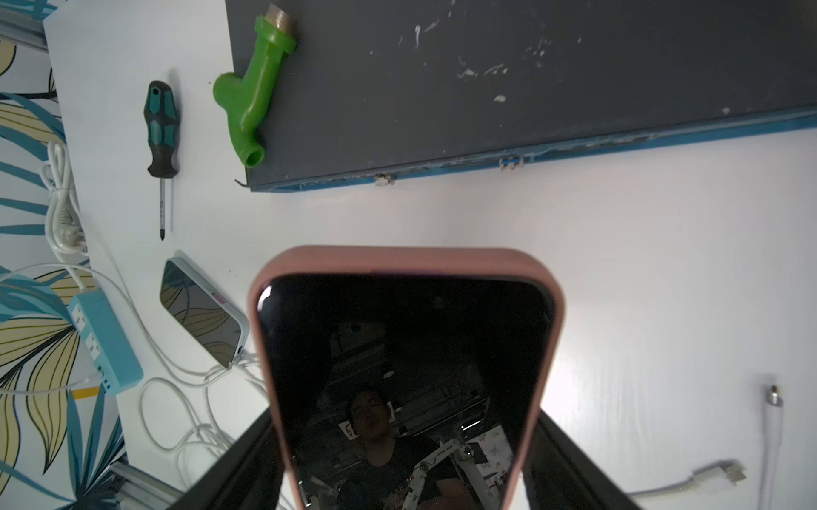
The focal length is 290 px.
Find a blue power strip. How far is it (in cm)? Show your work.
Location: (98, 326)
Edge pixels: (82, 294), (128, 388)
Span in pixels = √((128 - 82)² + (388 - 294)²) = 105 px
Physical span ≈ 16.1 cm
Depth = focal length · physical span / span in pixels = 290 · 16.1 / 105 = 44.5 cm
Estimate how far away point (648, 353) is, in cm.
19.0
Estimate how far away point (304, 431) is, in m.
0.08
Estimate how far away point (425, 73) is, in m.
0.18
